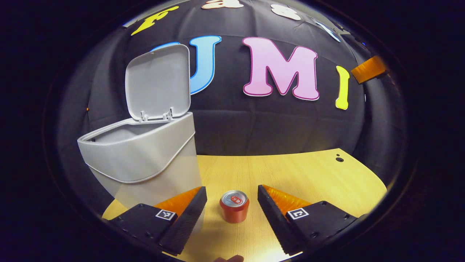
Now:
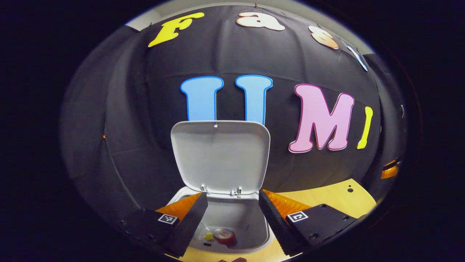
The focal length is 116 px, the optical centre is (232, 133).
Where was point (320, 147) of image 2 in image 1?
[283, 93]
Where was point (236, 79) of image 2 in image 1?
[190, 40]
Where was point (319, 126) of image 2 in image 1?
[275, 70]
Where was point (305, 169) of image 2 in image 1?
[272, 122]
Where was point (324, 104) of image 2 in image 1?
[277, 52]
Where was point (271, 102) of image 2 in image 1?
[222, 53]
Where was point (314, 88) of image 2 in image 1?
[264, 40]
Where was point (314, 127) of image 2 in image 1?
[268, 71]
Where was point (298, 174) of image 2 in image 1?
[266, 128]
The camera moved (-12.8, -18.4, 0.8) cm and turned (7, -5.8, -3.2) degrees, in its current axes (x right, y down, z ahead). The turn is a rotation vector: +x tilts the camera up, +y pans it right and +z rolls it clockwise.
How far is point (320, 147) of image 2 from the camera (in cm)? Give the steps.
In image 1: (283, 93)
Lens distortion: too large to triangulate
Estimated depth ≈ 39.9 cm
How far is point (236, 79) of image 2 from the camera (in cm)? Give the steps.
In image 1: (190, 40)
Lens distortion: too large to triangulate
Estimated depth ≈ 36.8 cm
